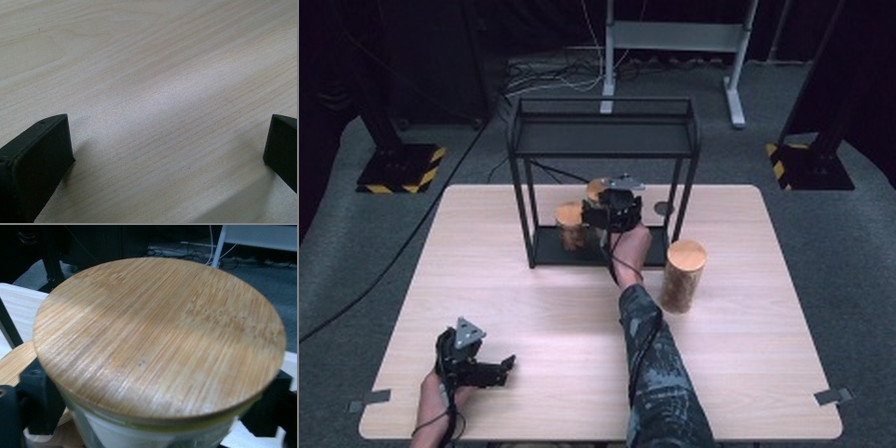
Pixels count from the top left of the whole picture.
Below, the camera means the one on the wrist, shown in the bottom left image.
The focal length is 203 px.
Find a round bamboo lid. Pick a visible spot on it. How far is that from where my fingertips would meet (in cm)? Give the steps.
Where the fingertips would meet: at (141, 348), depth ≈ 11.2 cm
Round bamboo lid: at (159, 337), depth ≈ 4.3 cm
Ahead = object depth - fingertip depth = 4.3 - 11.2 = -6.9 cm
Right of the fingertips ≈ -0.2 cm
Down from the fingertips ≈ -0.6 cm
Straight-line distance = √(ahead² + right² + down²) = √((-6.9)² + (-0.2)² + (-0.6)²) = 6.9 cm
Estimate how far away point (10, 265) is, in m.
1.31
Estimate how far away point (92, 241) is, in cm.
143.5
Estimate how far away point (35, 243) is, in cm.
134.6
